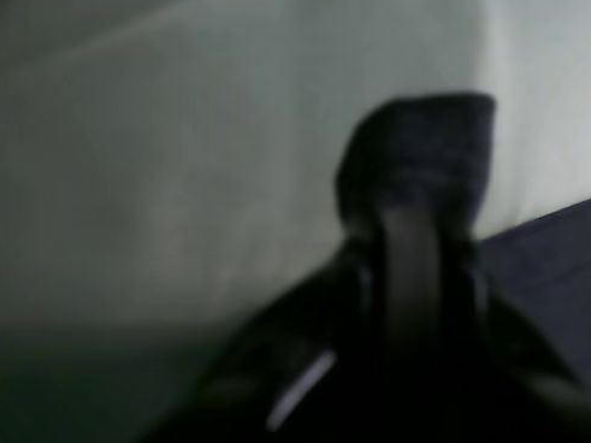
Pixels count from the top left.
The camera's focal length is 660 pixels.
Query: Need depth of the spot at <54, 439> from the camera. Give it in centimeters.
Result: 20.7 centimeters or so.
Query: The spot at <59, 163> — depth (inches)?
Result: Roughly 9.3 inches from the viewpoint.
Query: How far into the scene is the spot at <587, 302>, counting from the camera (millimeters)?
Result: 293 millimeters.
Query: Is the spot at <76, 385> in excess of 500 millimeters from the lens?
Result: No
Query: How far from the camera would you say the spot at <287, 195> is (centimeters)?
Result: Approximately 25.9 centimeters.
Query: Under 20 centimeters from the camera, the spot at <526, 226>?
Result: No
